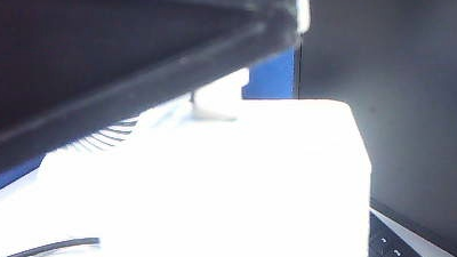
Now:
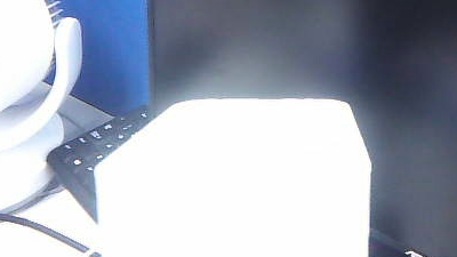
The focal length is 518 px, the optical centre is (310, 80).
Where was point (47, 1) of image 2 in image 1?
hidden
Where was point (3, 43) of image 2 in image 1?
hidden
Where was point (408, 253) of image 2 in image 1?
out of view
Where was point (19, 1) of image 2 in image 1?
hidden
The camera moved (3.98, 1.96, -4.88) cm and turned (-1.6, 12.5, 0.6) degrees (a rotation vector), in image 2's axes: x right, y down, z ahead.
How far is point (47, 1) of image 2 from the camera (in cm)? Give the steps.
Same point in image 1: hidden, so can't triangulate
Depth ~ 61.5 cm
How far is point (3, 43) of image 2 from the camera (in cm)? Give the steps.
Same point in image 1: hidden, so can't triangulate
Depth ~ 52.8 cm
